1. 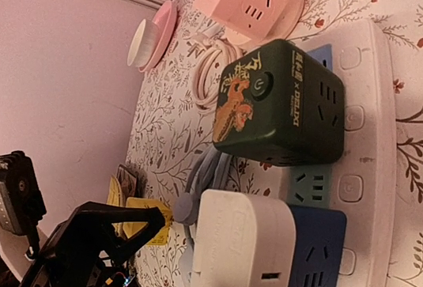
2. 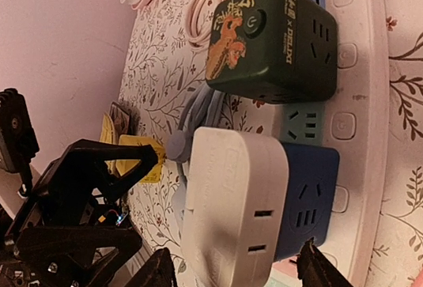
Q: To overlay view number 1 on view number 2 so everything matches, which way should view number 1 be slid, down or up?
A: Up
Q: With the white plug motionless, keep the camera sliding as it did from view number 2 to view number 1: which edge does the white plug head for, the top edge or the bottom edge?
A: The bottom edge
